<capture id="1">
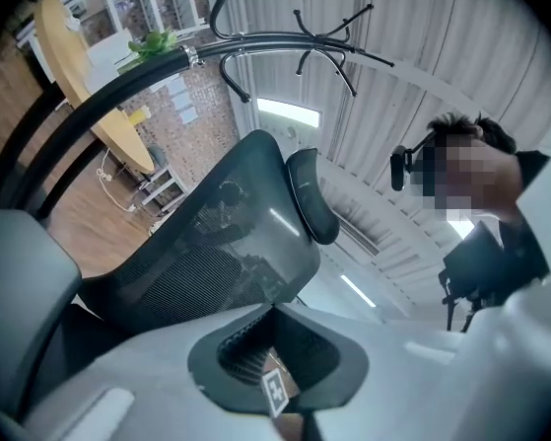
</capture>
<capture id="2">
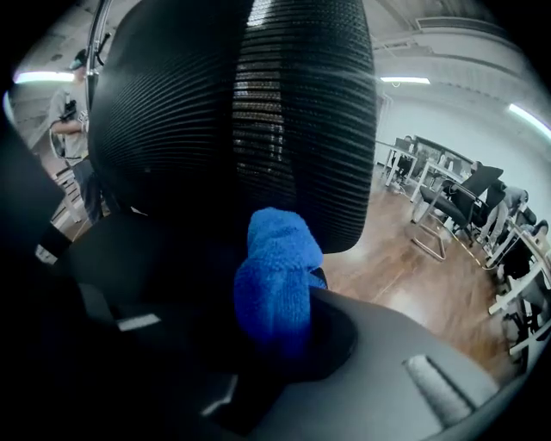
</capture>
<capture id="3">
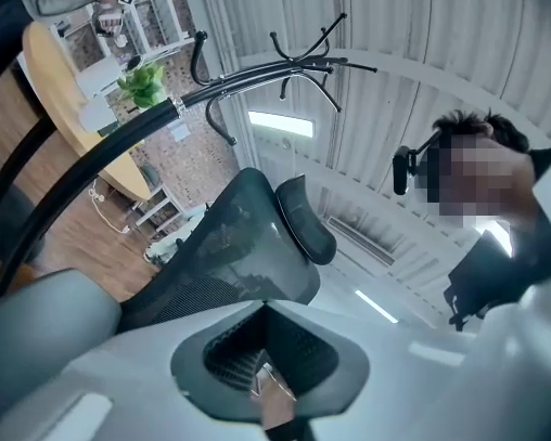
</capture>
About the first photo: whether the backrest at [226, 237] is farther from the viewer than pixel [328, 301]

No.

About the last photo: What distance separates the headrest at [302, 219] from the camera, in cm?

49 centimetres.

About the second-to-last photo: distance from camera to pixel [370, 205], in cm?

133 centimetres.

